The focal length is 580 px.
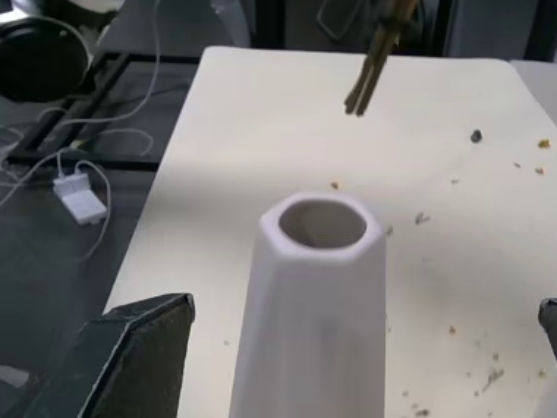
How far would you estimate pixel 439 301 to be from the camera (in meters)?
0.367

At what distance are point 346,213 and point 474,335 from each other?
0.184 metres

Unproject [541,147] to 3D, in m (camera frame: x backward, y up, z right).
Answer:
(-0.554, 0.061, 0.258)

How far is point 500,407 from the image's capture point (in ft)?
0.970

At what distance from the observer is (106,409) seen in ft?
0.211

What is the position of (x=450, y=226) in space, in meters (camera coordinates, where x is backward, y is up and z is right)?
(-0.437, -0.014, 0.133)

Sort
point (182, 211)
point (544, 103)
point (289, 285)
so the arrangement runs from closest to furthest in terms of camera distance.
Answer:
1. point (289, 285)
2. point (182, 211)
3. point (544, 103)

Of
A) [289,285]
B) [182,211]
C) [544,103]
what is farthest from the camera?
[544,103]

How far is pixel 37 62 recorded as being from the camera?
0.403 metres

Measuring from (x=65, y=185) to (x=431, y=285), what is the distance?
1.443 metres

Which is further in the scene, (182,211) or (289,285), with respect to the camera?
(182,211)

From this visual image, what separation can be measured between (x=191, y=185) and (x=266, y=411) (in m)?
0.296

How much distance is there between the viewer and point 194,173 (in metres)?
0.506

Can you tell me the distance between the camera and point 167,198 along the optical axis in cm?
47.5

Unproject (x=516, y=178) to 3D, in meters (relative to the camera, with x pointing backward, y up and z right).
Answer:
(-0.503, 0.028, 0.212)

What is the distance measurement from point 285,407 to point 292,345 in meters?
0.029

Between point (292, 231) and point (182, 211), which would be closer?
point (292, 231)

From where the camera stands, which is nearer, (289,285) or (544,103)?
(289,285)

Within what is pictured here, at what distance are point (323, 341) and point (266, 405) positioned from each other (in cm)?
4.0

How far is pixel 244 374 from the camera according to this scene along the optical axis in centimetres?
22.0

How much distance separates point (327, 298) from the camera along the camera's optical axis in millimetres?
191

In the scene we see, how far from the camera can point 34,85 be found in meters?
0.412
